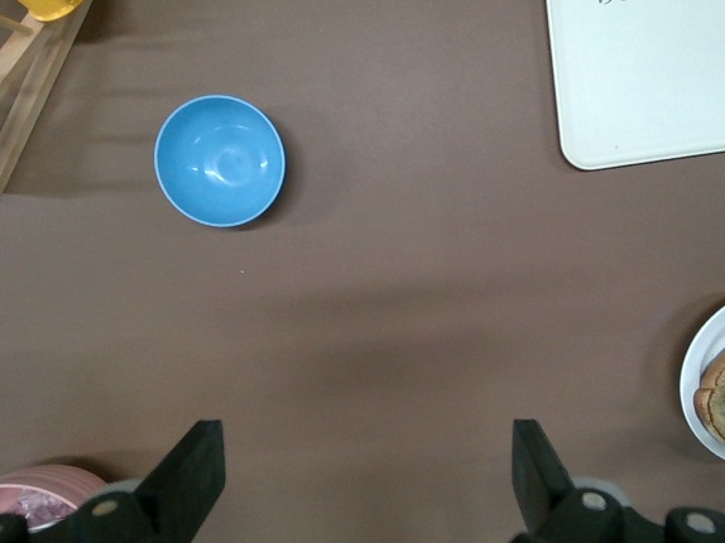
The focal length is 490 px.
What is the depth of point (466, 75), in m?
0.549
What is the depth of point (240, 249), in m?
0.570
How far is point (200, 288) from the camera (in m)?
0.575
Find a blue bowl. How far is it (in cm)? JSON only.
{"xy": [217, 148], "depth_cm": 54.6}
